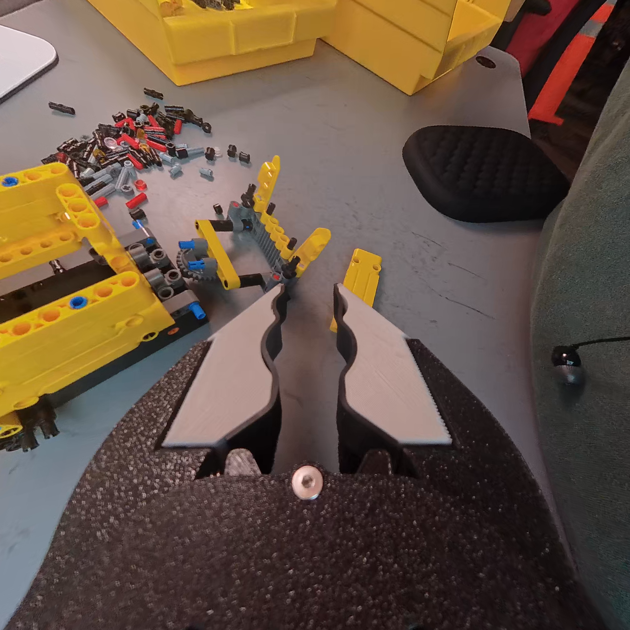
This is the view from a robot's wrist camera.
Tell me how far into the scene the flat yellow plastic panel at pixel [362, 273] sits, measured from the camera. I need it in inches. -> 7.7
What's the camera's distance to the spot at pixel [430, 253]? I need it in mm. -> 231
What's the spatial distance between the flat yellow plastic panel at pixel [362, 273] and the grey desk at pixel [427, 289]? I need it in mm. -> 59
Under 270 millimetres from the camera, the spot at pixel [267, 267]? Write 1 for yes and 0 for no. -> 1
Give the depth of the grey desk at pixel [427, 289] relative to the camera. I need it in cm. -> 21.4
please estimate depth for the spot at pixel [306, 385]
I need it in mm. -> 164
